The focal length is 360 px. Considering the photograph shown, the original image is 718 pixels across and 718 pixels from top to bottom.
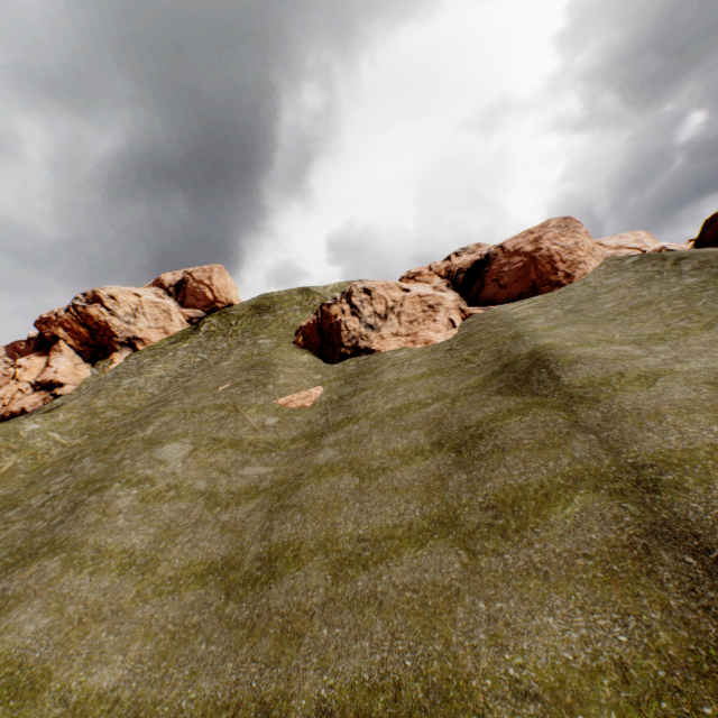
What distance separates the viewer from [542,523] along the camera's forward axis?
6.69m

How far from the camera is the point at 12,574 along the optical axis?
450 inches

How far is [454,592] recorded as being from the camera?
630cm

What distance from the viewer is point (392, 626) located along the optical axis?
6.24 metres

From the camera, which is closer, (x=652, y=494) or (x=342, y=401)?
(x=652, y=494)

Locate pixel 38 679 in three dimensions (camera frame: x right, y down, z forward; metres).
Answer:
(-7.04, 7.04, 7.89)

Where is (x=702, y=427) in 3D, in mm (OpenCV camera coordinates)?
(6772, 1359, 7070)

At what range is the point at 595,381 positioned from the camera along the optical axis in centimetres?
978

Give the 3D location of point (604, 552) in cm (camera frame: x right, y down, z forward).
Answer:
(390, 308, 571)

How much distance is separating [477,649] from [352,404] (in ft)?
39.0

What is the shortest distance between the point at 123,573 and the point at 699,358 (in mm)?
17149

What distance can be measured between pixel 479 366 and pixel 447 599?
10296mm

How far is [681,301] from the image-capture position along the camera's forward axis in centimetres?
1336

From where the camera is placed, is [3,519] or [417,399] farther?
[3,519]

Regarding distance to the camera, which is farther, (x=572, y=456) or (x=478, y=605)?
(x=572, y=456)

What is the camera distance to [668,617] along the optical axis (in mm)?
4605

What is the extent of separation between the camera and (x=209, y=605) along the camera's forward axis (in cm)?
872

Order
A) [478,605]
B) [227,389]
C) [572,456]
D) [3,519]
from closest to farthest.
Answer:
[478,605], [572,456], [3,519], [227,389]

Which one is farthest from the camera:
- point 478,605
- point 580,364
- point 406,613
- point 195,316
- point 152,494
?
point 195,316

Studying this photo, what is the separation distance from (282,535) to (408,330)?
18.1 m

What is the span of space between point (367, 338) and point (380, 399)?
11284mm

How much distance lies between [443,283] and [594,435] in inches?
909

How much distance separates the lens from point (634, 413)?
26.8 feet
